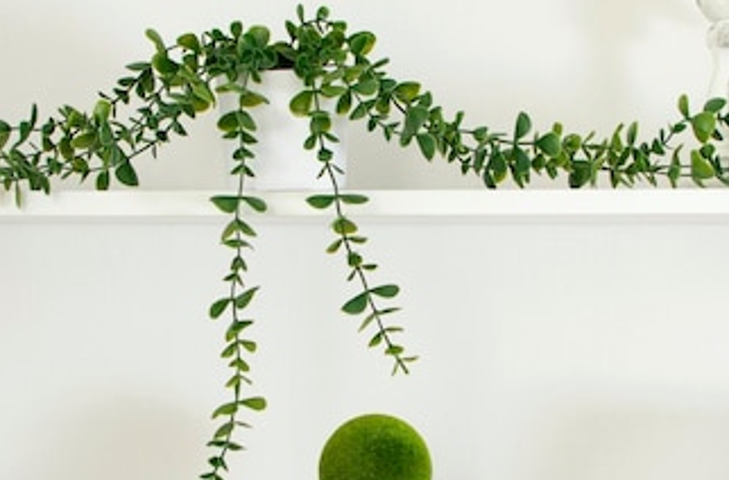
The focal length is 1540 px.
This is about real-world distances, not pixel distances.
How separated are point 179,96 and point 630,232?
40 centimetres

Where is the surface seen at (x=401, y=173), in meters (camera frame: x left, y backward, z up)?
(-0.03, -1.28, 0.05)

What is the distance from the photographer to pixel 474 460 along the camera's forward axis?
128 centimetres

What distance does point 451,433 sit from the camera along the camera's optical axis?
1284 mm

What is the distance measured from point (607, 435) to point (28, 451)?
1.60 ft

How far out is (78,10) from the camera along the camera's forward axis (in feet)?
4.28

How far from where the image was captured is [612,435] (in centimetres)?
128

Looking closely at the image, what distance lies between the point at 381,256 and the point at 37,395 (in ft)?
1.03

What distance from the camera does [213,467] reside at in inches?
44.8

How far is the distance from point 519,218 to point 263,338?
0.82ft

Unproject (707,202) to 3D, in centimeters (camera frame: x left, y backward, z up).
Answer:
(-25, -112, 3)

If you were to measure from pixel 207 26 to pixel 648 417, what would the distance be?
0.49 meters

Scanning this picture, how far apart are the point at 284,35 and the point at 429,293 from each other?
25 cm

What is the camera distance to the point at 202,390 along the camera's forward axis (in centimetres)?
129

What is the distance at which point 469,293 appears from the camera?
50.6 inches

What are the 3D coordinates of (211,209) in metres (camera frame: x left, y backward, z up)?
(0.11, -1.12, 0.02)

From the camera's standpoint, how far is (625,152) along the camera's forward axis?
3.78 ft

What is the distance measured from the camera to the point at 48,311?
1.30 metres
